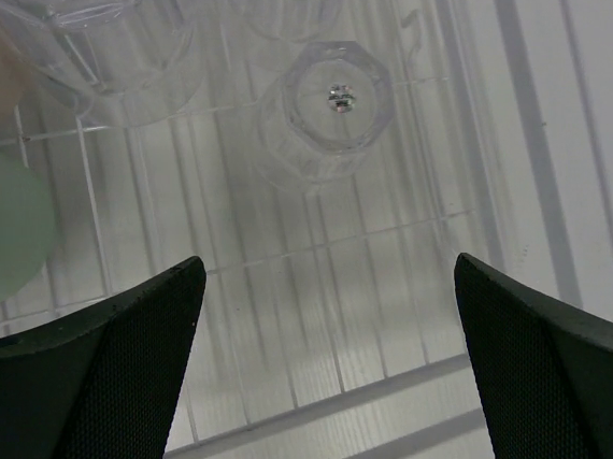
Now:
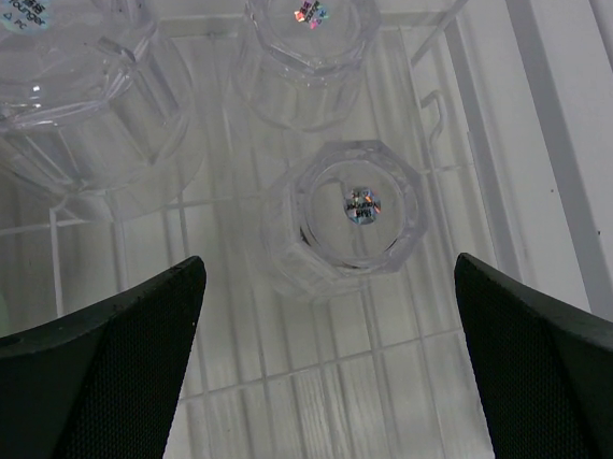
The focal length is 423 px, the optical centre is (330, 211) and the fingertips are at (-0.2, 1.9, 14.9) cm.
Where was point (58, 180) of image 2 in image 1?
[86, 79]
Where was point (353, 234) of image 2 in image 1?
[334, 120]
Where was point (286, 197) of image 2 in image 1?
[278, 93]
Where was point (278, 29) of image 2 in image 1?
out of view
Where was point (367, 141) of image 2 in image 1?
[344, 42]
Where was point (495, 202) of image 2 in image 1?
[466, 110]
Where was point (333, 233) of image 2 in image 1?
[318, 120]
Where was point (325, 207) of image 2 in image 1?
[310, 99]
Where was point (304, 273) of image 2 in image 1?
[296, 156]
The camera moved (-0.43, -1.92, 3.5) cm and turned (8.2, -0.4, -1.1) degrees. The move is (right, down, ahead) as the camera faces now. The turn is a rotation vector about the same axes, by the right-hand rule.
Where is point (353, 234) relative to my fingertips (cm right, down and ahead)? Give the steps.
Same point in image 1: (334, 120)
Lens distortion: small
With the camera's turn undone = (334, 120) rotated by (-8.2, 0.4, 1.1) degrees = (338, 182)
Shift in y = 182 - 234 = -52 px
Pixels from centre = 182 - 211 = -29 px
Depth = (focal length · move down - pixels from centre · move ahead) / shift = (423 · (-1.92) - (-29) · 3.5) / (-52) = (-812.16 - (-101.5)) / (-52) = -710.66 / (-52) = 13.7 cm
Right of the camera = (x - centre x) · depth / focal length = (353 - 330) · 13.7 / 423 = 0.7 cm
Down from the camera = (y - centre y) · depth / focal length = (234 - 211) · 13.7 / 423 = 0.7 cm
Offset = (right, down, depth) - fingertips = (0.7, 0.7, 13.7) - (-0.2, 1.9, 14.9) = (0.9, -1.2, -1.2) cm
Is that point where the fingertips would close? maybe
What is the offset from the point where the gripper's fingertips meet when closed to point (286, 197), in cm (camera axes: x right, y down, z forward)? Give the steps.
Same point in image 1: (278, 93)
Lens distortion: small
With the camera's turn undone = (278, 93) rotated by (-8.2, 0.4, 1.1) degrees = (284, 155)
Shift in y = 155 - 197 = -42 px
Pixels from centre = 155 - 211 = -56 px
Depth = (focal length · move down - pixels from centre · move ahead) / shift = (423 · (-1.92) - (-56) · 3.5) / (-42) = (-812.16 - (-196)) / (-42) = -616.16 / (-42) = 14.7 cm
Right of the camera = (x - centre x) · depth / focal length = (286 - 330) · 14.7 / 423 = -1.5 cm
Down from the camera = (y - centre y) · depth / focal length = (197 - 211) · 14.7 / 423 = -0.5 cm
Offset = (right, down, depth) - fingertips = (-1.5, -0.5, 14.7) - (-0.2, 1.9, 14.9) = (-1.3, -2.4, -0.2) cm
Is that point where the fingertips would close? no
